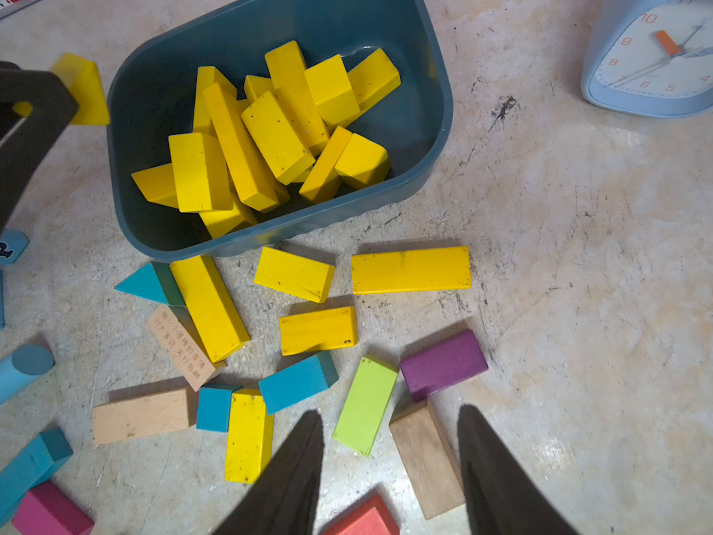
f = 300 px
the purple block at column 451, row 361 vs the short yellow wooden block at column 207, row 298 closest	the purple block
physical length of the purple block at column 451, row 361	2.3 in
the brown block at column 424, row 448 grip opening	1.3 in
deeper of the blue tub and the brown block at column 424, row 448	the blue tub
